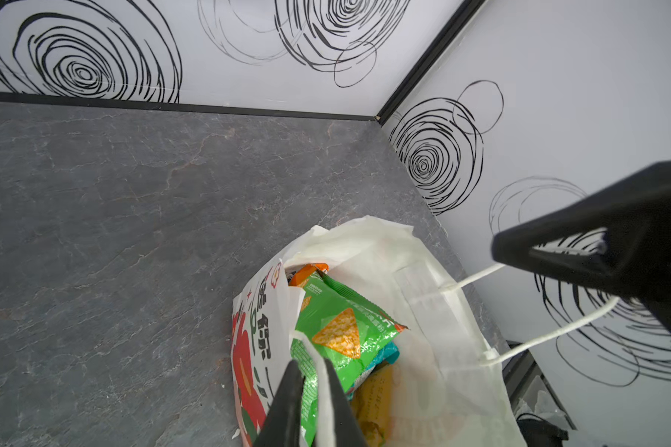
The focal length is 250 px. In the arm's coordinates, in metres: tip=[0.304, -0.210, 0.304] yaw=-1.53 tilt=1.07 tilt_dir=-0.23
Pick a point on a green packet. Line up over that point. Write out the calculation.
Green packet: pixel (346, 326)
Spot straight below the gripper: (210, 382)
Offset right in the picture: about 0.081 m
Offset up in the picture: about 0.037 m
Picture right, in the arm's axes = (cos(yaw), sin(yaw)) = (cos(-1.53), sin(-1.53)) = (0.041, -0.999)
Picture up, in the arm's axes = (-sin(yaw), cos(yaw)) = (0.999, 0.041)
Move = offset right * picture right + offset up * picture up = 0.081 * (0.041, -0.999) + 0.037 * (0.999, 0.041) = (0.040, -0.079) m
Goal = tip + move = (0.304, -0.210) + (0.040, -0.079) = (0.344, -0.289) m
Length of the move = sqrt(0.040^2 + (-0.079)^2) = 0.089 m
Lined up before moving (within 0.02 m)? 0.089 >= 0.02, so no
